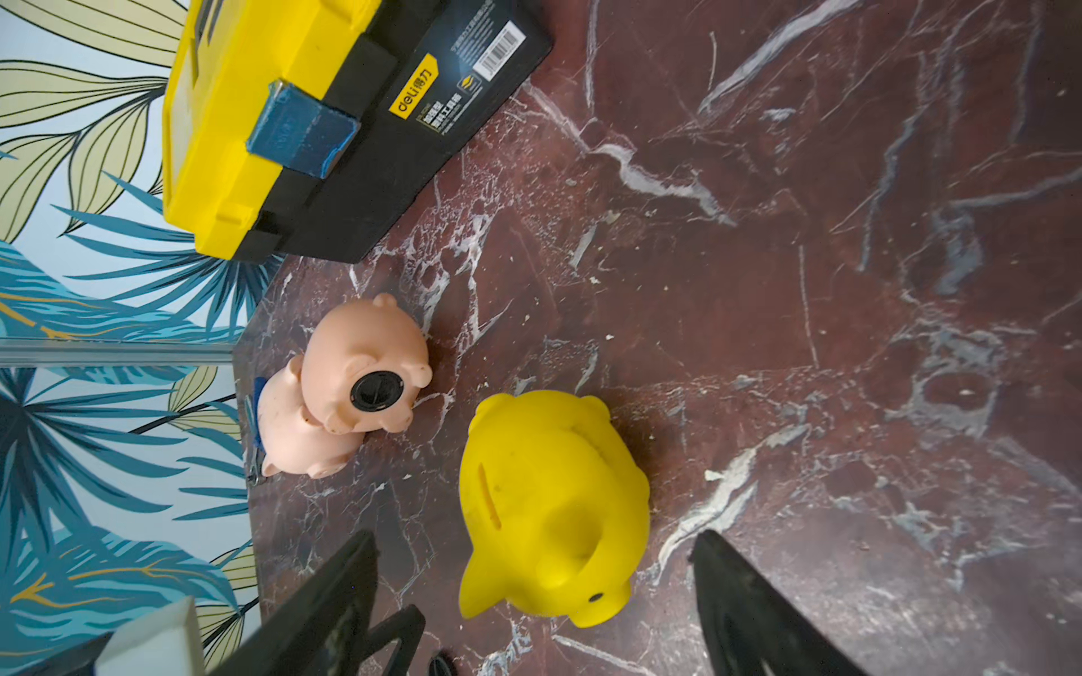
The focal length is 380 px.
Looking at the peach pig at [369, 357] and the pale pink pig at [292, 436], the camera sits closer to the peach pig.
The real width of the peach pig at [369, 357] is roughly 11 centimeters.
